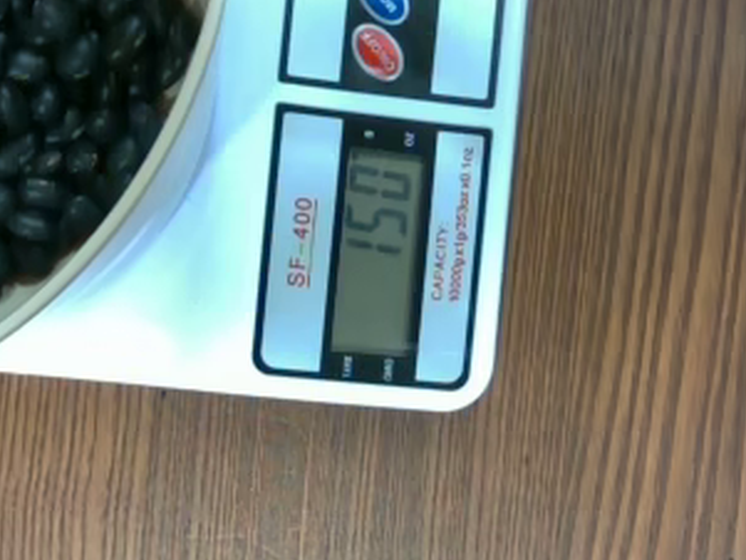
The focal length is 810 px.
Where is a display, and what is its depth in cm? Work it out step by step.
Position in the image: (375, 288)
Edges: (372, 352), (385, 152)
Apparent size = √((385 - 372)² + (352 - 152)²) = 200 px
Physical size ≈ 5.1 cm
Depth = focal length × physical size / apparent size = 810 × 5.1 / 200 = 20.7 cm
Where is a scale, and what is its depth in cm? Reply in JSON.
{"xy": [308, 288], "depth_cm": 20.2}
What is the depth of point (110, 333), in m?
0.201
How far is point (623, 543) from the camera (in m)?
0.221
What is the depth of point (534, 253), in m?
0.220
